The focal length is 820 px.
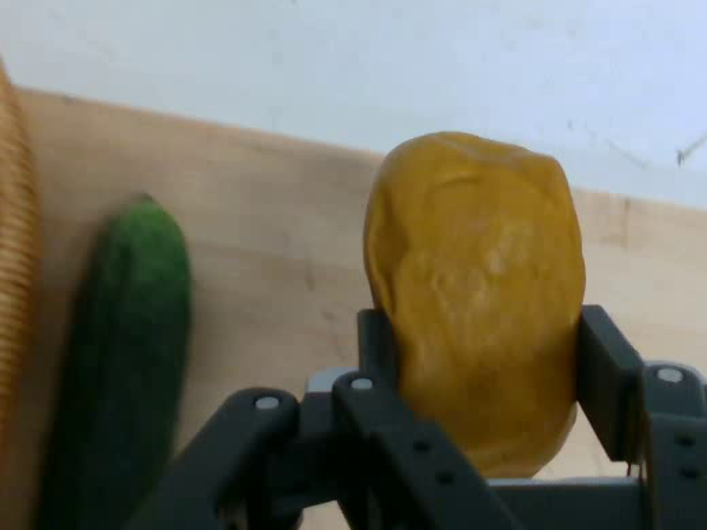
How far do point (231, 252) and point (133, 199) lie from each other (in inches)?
1.59

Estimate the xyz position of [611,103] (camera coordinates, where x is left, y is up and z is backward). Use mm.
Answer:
(-103, 64, -329)

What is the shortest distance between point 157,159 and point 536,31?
159 millimetres

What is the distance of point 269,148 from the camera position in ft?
0.997

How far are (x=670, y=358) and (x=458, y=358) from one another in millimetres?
156

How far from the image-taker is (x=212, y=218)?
298 millimetres

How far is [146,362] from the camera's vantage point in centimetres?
25.5

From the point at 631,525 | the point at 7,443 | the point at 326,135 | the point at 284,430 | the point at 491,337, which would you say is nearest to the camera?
the point at 631,525

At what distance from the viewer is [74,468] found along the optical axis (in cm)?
24.4

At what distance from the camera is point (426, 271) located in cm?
17.8

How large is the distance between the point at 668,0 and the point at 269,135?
0.174 metres

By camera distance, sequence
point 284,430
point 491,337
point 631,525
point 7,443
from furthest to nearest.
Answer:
point 7,443, point 491,337, point 284,430, point 631,525

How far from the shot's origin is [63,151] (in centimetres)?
29.9

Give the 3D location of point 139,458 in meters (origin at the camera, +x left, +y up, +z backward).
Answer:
(0.065, -0.059, -0.250)

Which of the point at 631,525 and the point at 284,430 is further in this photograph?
the point at 284,430

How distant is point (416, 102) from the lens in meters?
0.324

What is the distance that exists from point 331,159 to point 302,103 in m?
0.030

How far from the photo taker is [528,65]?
33.0 cm

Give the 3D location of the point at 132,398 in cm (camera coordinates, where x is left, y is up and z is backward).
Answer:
(6.7, -4.1, -25.1)

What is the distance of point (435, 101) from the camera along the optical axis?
0.324m

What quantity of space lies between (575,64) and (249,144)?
135mm

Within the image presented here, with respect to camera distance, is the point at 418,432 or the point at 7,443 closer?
the point at 418,432
